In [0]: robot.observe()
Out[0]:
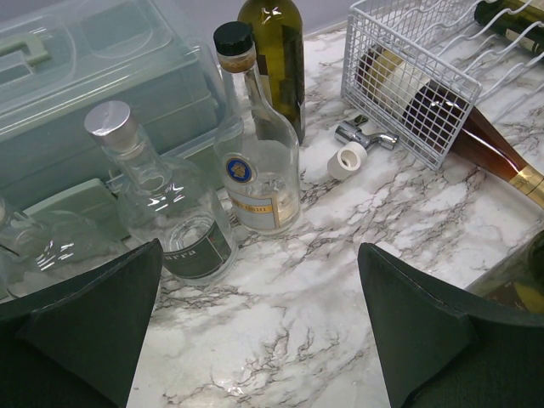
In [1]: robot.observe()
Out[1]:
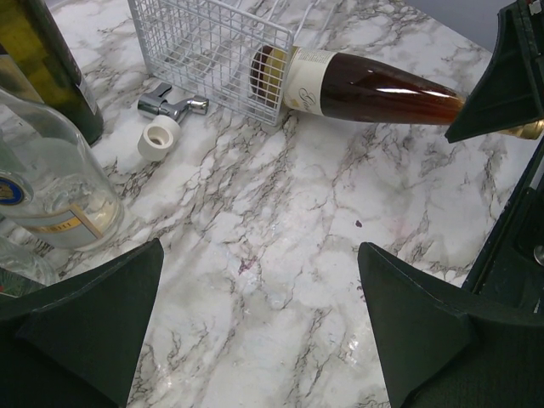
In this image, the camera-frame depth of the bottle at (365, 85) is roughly 36.1 centimetres.
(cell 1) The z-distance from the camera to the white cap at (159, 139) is 39.0 centimetres.
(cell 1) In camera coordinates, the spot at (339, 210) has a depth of 41.9 centimetres.
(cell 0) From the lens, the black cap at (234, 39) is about 23.6 centimetres away.
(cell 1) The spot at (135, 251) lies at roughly 13.0 centimetres from the camera.
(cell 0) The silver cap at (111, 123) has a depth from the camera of 22.5 centimetres.
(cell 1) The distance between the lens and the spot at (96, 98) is 45.1 centimetres.
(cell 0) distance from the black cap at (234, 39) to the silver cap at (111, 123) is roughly 10.4 centimetres
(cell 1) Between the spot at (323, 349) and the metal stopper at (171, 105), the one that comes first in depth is the spot at (323, 349).
